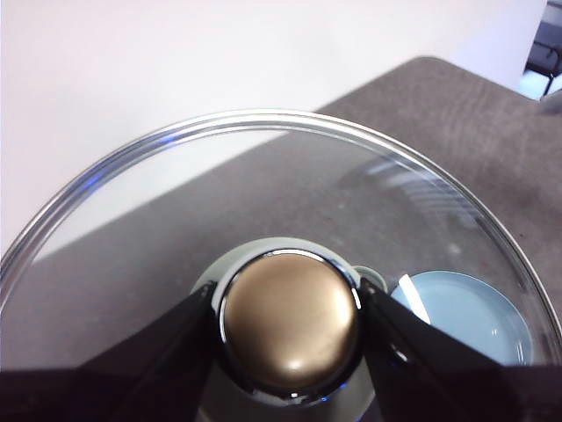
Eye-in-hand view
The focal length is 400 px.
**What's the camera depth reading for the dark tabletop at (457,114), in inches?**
36.9

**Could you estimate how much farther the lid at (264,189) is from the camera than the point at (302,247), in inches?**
28.1

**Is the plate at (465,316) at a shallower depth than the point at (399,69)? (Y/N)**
Y

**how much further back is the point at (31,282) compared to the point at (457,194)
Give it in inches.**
19.9

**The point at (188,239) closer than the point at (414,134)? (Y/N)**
Y

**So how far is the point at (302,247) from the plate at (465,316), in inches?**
22.6

